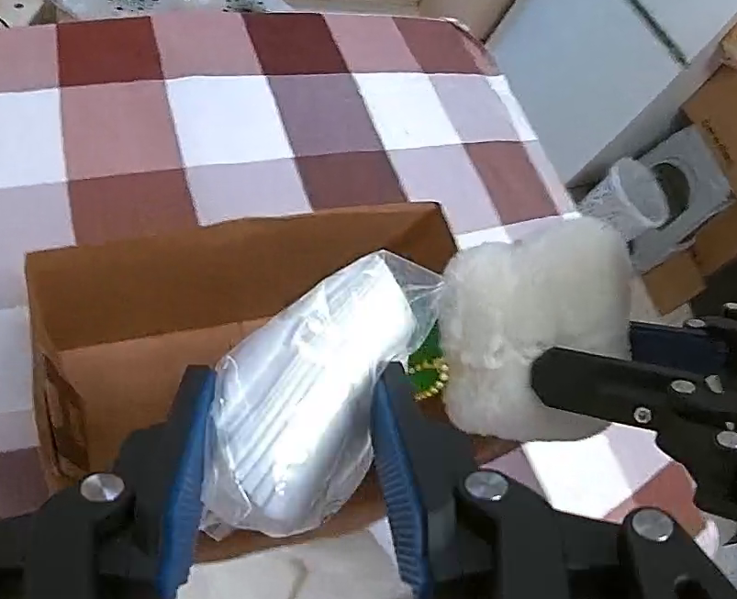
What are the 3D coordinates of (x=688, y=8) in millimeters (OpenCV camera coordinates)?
(917, -747, 1225)

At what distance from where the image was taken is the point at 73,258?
25.7cm

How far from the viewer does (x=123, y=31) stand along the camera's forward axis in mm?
504

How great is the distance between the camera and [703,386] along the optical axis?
15.2 centimetres

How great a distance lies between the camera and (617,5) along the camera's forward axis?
141.1 cm

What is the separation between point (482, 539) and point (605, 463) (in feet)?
1.703

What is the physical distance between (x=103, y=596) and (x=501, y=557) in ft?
0.178

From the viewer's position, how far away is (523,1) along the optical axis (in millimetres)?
1701

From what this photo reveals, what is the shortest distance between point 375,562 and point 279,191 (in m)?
0.332

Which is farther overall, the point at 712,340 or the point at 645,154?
the point at 645,154

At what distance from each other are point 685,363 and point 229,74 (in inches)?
20.07

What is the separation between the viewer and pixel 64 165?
1.409ft

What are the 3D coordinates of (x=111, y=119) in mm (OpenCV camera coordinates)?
(-236, -163, 463)

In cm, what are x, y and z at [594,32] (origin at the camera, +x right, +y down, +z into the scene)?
(72.8, -79.3, 151.7)

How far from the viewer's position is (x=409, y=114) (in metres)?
0.613

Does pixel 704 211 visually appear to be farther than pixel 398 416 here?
Yes

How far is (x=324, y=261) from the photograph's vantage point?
0.353m

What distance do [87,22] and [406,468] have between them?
0.589 meters

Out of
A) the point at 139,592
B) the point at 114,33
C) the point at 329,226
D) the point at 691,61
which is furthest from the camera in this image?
the point at 691,61

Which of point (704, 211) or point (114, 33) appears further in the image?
point (704, 211)

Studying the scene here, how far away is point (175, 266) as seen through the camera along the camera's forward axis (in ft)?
0.983

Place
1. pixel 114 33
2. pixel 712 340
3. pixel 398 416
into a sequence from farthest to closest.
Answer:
pixel 114 33, pixel 712 340, pixel 398 416

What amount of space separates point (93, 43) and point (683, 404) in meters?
0.580
